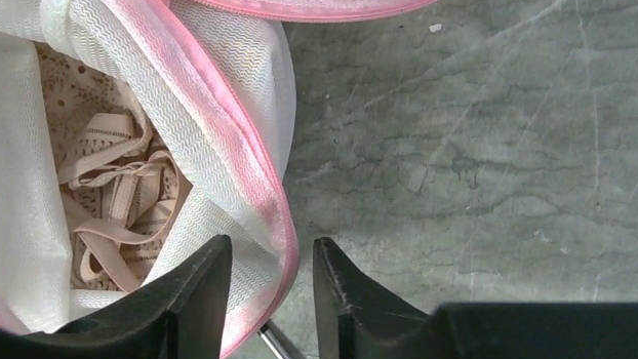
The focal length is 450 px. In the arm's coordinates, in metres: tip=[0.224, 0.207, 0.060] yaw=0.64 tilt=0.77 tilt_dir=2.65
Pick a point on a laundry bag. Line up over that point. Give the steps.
Laundry bag: at (68, 218)
Spot straight below the gripper: (271, 246)
Error right in the picture ≈ -0.090 m
Error up in the picture ≈ 0.002 m
Picture right, in the arm's axes = (cos(yaw), sin(yaw)) = (cos(0.64), sin(0.64)) = (0.802, 0.597)
Picture up, in the arm's axes = (-sin(yaw), cos(yaw)) = (-0.597, 0.802)
Move = error right × picture right + error up × picture up = -0.090 × (0.802, 0.597) + 0.002 × (-0.597, 0.802) = (-0.073, -0.052) m
Target = tip + move = (0.224, 0.207) + (-0.073, -0.052) = (0.151, 0.155) m
Distance to move = √((-0.073)² + (-0.052)²) = 0.090 m
Lined up before moving (within 0.02 m)? 0.090 ≥ 0.02, so no
